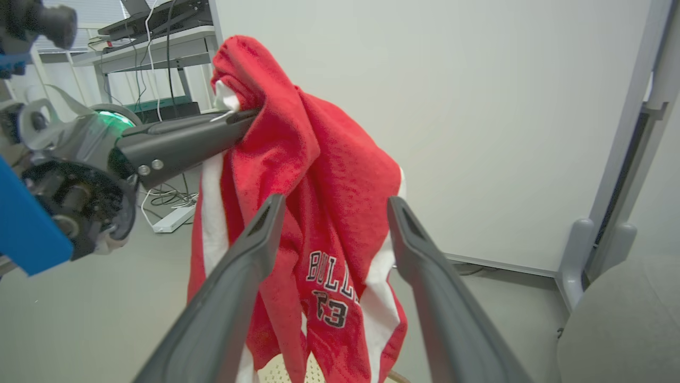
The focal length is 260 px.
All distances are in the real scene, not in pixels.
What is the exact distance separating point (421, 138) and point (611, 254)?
52.1 centimetres

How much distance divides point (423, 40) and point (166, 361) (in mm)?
671

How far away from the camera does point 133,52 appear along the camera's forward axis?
1.10m

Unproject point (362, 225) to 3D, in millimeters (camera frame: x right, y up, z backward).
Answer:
(16, -23, -172)

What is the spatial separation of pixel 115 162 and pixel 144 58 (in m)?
1.34

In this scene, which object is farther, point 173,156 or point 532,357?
point 532,357

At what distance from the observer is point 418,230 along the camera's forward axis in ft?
0.28

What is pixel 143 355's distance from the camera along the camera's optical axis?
629 millimetres

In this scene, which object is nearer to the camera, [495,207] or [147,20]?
[495,207]

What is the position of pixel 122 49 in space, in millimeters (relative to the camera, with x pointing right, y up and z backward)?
(-957, 633, -1115)

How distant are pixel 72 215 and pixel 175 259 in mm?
1064

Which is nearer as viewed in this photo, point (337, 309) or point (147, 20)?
point (337, 309)

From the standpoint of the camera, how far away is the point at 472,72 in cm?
55.1

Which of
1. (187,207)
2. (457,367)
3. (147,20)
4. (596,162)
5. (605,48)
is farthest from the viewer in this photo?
(187,207)

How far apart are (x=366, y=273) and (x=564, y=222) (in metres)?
0.67

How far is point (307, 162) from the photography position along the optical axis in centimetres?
12.9

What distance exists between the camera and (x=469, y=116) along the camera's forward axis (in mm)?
589

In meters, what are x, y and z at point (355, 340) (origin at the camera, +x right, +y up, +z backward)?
(0.013, -0.105, -0.183)

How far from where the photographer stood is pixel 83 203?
0.10 meters

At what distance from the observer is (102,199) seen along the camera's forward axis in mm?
105

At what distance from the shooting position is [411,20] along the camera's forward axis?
21.95 inches

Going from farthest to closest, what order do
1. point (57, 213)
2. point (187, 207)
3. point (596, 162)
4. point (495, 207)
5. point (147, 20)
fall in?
point (187, 207)
point (147, 20)
point (495, 207)
point (596, 162)
point (57, 213)

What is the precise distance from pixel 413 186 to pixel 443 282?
0.67m
